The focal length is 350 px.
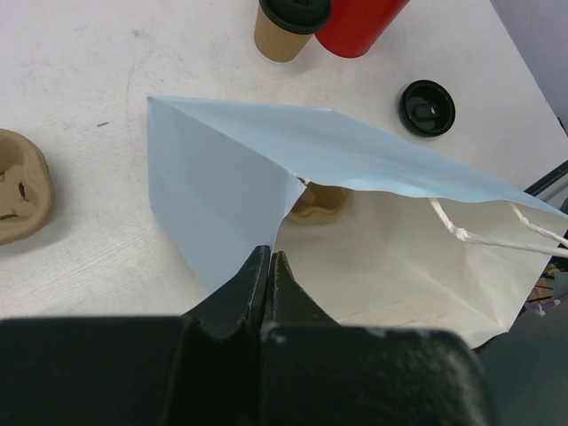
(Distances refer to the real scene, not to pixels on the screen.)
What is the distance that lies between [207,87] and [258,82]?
2.78 inches

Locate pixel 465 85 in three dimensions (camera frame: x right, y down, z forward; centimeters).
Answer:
(31.0, -22.2, 58.4)

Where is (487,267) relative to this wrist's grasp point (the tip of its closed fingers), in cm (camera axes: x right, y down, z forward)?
(17.1, 2.4, 13.1)

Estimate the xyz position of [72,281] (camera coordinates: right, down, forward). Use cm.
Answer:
(-22.0, 6.8, 36.2)

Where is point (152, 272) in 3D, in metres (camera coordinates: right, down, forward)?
(-0.145, 0.062, 0.387)

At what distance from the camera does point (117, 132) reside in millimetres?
404

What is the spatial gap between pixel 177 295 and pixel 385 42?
1.603 feet

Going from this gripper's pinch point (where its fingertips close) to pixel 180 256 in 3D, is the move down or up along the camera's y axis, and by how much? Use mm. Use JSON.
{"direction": "down", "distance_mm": 28}

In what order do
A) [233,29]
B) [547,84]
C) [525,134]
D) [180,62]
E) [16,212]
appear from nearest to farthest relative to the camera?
1. [16,212]
2. [180,62]
3. [233,29]
4. [525,134]
5. [547,84]

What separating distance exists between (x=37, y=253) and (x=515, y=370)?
649 millimetres

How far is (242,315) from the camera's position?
0.08m

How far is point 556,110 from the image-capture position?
0.69 meters

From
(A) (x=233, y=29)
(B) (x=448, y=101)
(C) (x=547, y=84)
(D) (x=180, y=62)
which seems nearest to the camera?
(D) (x=180, y=62)

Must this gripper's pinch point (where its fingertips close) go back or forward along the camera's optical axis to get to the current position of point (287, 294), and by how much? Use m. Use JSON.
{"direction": "back", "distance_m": 0.055}

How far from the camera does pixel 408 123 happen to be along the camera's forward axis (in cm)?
51.6

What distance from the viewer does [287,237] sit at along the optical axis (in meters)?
0.40

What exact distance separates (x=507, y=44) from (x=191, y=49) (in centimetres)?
57.4

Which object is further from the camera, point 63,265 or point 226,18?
point 226,18

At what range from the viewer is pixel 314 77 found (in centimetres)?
49.8

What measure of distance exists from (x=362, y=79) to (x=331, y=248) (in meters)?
0.28

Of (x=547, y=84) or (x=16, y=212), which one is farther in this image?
(x=547, y=84)

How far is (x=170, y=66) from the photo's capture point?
0.44 meters

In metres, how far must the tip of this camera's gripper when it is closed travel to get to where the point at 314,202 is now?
0.25

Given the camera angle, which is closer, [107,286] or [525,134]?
[107,286]

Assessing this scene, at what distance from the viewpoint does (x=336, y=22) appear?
0.47 m

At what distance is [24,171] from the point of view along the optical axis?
319 millimetres

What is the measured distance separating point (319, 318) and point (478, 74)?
673mm
